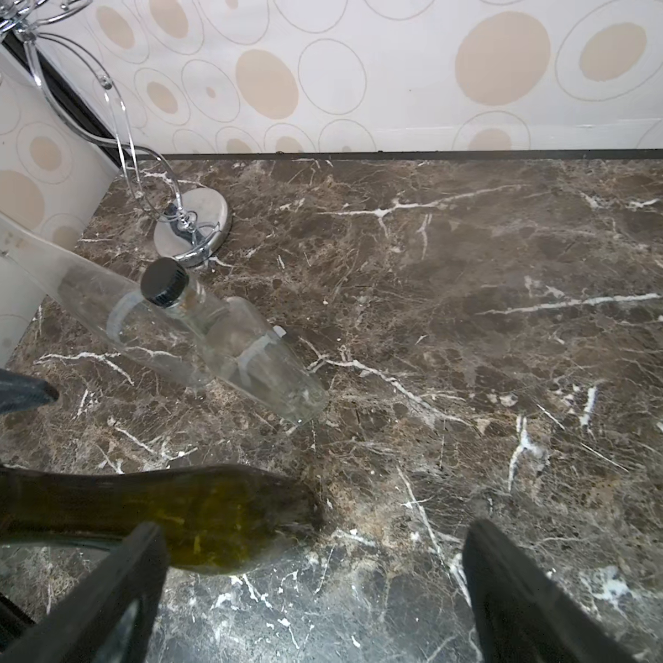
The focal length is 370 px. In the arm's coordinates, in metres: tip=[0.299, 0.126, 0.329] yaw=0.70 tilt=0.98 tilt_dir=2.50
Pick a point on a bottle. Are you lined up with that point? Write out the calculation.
Bottle: pixel (248, 355)
Where the gripper would land if it went straight down: (419, 538)
Gap right in the image ≈ -0.101 m
Gap up in the image ≈ 0.118 m
Image right, in the arm's axes = (cos(yaw), sin(yaw)) = (cos(0.70), sin(0.70)) = (0.765, 0.644)
Image up, in the arm's axes = (-sin(yaw), cos(yaw)) = (-0.644, 0.765)
Move = gap right × image right + gap up × image up = -0.101 × (0.765, 0.644) + 0.118 × (-0.644, 0.765) = (-0.153, 0.025) m
Goal = tip + move = (0.299, 0.126) + (-0.153, 0.025) = (0.146, 0.151) m
Distance to move = √((-0.153)² + 0.025²) = 0.155 m
Lined up (within 0.02 m)? 0.155 ≥ 0.02, so no
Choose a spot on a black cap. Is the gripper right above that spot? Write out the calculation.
Black cap: pixel (163, 282)
Where the gripper would land if it went straight down: (419, 538)
Gap right in the image ≈ -0.114 m
Gap up in the image ≈ 0.129 m
Image right, in the arm's axes = (cos(yaw), sin(yaw)) = (cos(0.70), sin(0.70)) = (0.765, 0.644)
Image up, in the arm's axes = (-sin(yaw), cos(yaw)) = (-0.644, 0.765)
Move = gap right × image right + gap up × image up = -0.114 × (0.765, 0.644) + 0.129 × (-0.644, 0.765) = (-0.170, 0.025) m
Goal = tip + move = (0.299, 0.126) + (-0.170, 0.025) = (0.129, 0.151) m
Distance to move = √((-0.170)² + 0.025²) = 0.172 m
Lined up (within 0.02 m)? 0.172 ≥ 0.02, so no
